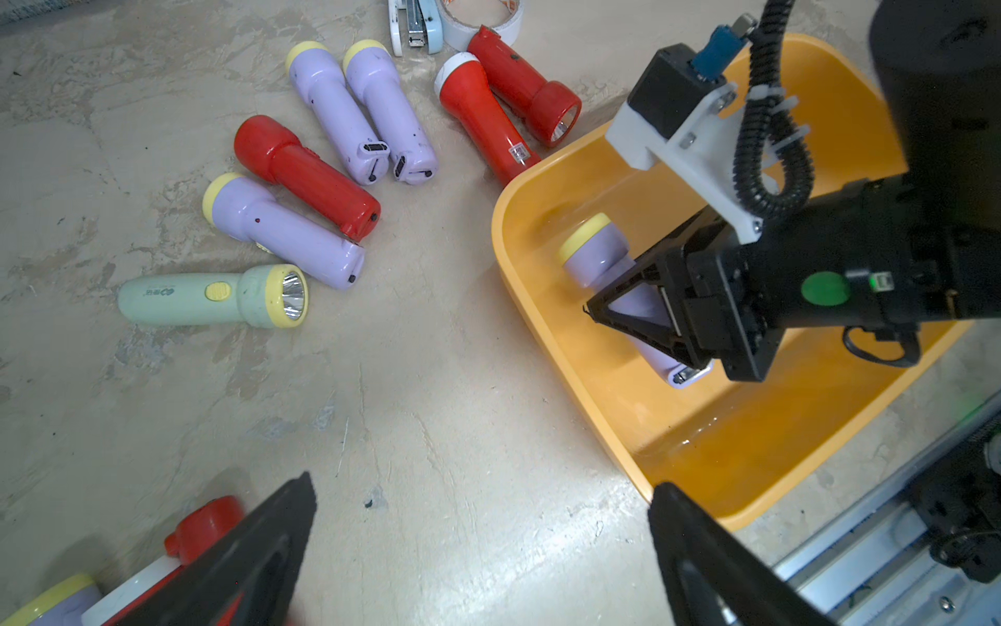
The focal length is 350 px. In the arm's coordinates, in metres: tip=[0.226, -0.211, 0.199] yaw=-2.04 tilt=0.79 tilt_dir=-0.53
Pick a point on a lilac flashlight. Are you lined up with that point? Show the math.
Lilac flashlight: at (590, 254)
Spot straight below the gripper: (473, 453)
Offset right in the picture ≈ 0.081 m
Offset up in the picture ≈ 0.127 m
Picture right, in the arm's axes = (cos(yaw), sin(yaw)) = (cos(-2.04), sin(-2.04)) = (-0.452, -0.892)
Picture up, in the arm's axes = (-sin(yaw), cos(yaw)) = (0.892, -0.452)
Move = offset right · picture right + offset up · picture up = 0.081 · (-0.452, -0.892) + 0.127 · (0.892, -0.452) = (0.077, -0.130) m
New position = tip + move = (0.226, -0.211) + (0.077, -0.130) = (0.303, -0.341) m
Distance to move = √(0.077² + (-0.130)²) = 0.151 m
Lined up (within 0.02 m)? 0.151 ≥ 0.02, so no
